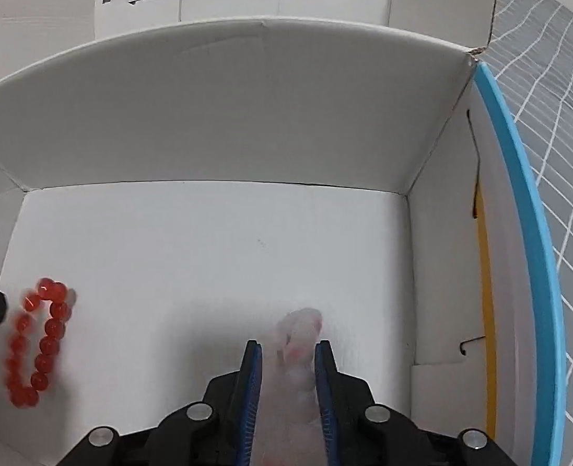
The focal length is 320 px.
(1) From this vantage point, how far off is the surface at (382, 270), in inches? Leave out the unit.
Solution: 7.4
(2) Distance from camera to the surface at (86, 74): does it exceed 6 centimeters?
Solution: Yep
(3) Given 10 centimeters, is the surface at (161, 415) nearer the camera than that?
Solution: Nope
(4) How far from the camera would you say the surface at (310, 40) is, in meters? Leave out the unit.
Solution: 0.117
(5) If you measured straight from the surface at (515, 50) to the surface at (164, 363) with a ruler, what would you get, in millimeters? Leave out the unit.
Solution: 648
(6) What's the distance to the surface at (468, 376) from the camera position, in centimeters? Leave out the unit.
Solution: 10.1
